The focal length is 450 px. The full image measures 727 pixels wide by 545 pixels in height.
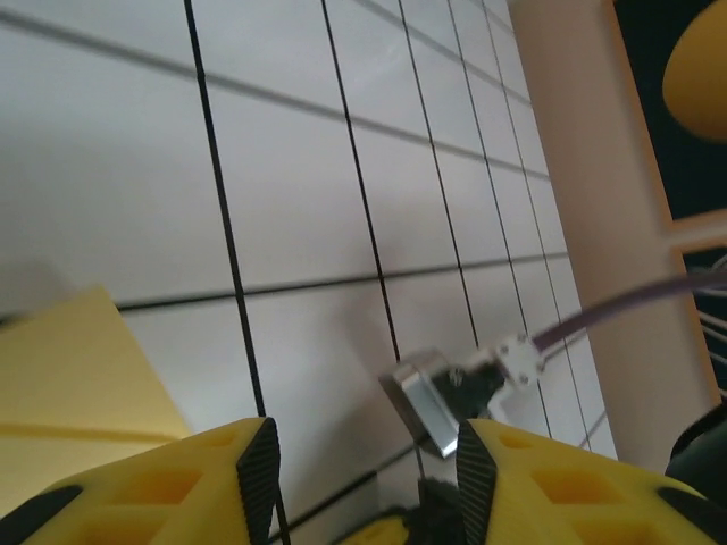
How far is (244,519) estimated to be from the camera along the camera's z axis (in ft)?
0.24

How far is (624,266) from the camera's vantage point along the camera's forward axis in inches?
23.26

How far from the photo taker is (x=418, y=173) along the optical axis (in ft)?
1.08

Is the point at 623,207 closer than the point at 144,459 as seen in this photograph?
No

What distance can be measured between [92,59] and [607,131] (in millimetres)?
614

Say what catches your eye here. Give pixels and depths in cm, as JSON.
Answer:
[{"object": "paper plane", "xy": [80, 386], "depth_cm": 14.1}]

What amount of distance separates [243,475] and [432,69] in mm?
382

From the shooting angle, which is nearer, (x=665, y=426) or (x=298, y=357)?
(x=298, y=357)

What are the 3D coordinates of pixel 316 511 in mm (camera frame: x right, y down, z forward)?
(-20, 105, 198)

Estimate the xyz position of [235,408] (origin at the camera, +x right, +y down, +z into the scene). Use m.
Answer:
(-0.050, 0.053, 0.180)

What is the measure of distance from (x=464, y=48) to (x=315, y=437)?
407 millimetres

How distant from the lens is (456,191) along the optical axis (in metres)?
0.37

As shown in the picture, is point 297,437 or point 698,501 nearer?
point 698,501

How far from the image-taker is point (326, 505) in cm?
20.3

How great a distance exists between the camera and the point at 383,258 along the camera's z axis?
0.27 metres

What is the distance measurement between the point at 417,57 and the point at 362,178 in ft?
0.51

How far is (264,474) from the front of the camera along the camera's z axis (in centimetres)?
8.5

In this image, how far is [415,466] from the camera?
256 mm
